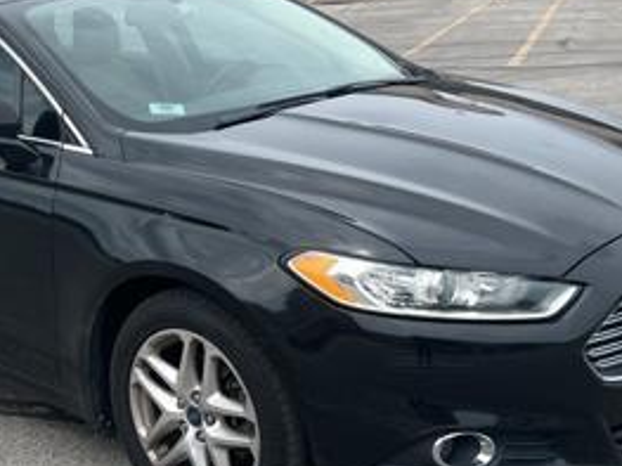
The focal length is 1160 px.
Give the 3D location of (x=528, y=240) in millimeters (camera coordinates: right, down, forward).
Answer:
(538, 16, 3020)

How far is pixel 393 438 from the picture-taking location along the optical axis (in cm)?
295

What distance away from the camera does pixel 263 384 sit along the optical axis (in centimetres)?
306

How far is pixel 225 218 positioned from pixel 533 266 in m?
0.79

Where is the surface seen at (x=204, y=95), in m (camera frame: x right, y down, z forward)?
(-0.35, -0.46, 3.84)

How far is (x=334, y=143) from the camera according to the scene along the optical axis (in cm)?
348

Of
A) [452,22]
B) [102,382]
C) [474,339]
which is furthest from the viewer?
[452,22]

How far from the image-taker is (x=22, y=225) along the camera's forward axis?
3.58m

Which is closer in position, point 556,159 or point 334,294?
point 334,294

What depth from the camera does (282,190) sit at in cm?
313

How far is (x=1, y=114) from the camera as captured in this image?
3.53 m

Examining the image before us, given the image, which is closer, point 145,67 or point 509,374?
point 509,374

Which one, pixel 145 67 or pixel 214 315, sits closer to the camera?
pixel 214 315

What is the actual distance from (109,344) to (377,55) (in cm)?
185

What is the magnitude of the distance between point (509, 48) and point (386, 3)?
9.19m

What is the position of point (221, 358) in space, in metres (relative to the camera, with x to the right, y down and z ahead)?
(-0.24, 0.34, 3.16)

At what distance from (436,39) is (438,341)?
14.2m

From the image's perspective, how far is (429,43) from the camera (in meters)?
16.0

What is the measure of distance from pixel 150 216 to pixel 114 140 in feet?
1.11

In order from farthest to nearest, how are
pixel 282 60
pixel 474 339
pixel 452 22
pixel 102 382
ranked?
pixel 452 22 → pixel 282 60 → pixel 102 382 → pixel 474 339

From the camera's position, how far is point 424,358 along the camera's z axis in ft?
9.48

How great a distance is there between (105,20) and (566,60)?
10007 mm

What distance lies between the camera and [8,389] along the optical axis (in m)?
4.38
